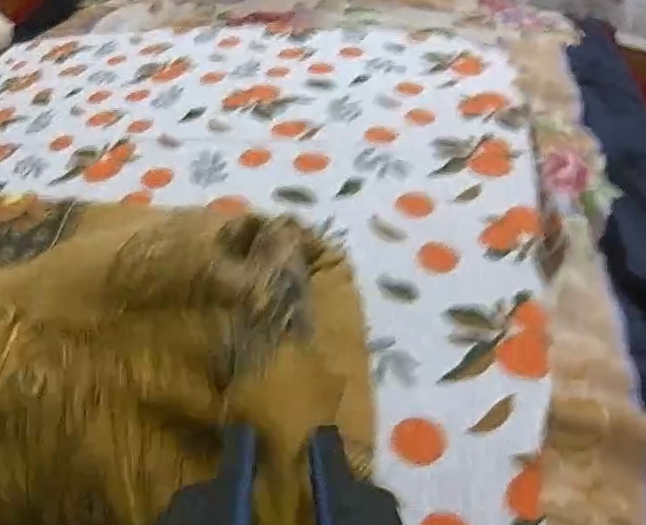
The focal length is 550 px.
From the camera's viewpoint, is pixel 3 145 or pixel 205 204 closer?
pixel 205 204

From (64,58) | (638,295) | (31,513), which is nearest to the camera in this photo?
(31,513)

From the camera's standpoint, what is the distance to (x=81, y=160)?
0.352 m

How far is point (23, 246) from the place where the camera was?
270 millimetres

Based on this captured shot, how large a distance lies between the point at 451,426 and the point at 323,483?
0.124m

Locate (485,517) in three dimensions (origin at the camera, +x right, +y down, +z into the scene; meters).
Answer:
(0.061, 0.092, 0.178)

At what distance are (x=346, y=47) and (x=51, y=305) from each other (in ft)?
1.124

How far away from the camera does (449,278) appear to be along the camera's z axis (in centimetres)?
26.1

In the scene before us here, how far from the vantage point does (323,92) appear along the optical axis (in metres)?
0.395

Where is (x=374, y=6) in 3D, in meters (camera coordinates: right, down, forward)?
(0.142, -0.664, 1.308)

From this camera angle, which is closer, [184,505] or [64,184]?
[184,505]

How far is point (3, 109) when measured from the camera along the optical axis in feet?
1.405

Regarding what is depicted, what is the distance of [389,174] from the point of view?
32.1cm

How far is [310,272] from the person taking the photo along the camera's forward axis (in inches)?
8.88

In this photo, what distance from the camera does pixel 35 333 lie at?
207 millimetres

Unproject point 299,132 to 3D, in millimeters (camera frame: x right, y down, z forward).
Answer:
(-15, -87, 357)

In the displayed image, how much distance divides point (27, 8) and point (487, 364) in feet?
5.008

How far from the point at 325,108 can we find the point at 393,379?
22.1 centimetres

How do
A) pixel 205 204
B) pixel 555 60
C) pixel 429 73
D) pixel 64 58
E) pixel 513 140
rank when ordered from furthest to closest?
pixel 555 60 → pixel 64 58 → pixel 429 73 → pixel 513 140 → pixel 205 204

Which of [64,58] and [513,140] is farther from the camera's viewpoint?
[64,58]

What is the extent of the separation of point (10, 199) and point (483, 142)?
30.4 centimetres

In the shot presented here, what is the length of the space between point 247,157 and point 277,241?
0.441 ft

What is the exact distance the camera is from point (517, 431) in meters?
0.202
